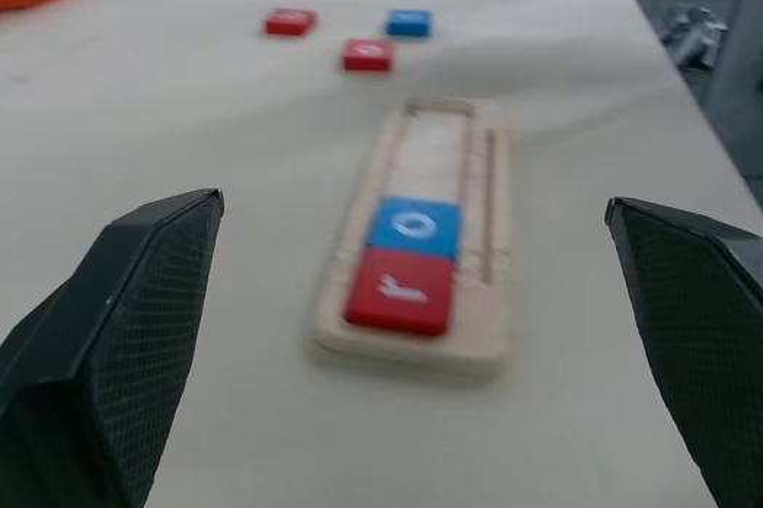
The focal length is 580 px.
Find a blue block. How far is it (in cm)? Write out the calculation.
Location: (406, 24)
Edges: (388, 24), (430, 24)
Apparent span = 430 - 388 = 42 px
Physical span ≈ 2.8 cm
Distance = focal length * physical span / apparent span = 580 * 2.8 / 42 = 38.7 cm
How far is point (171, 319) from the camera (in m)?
0.08
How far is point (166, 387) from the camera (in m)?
0.07
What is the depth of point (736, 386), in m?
0.07
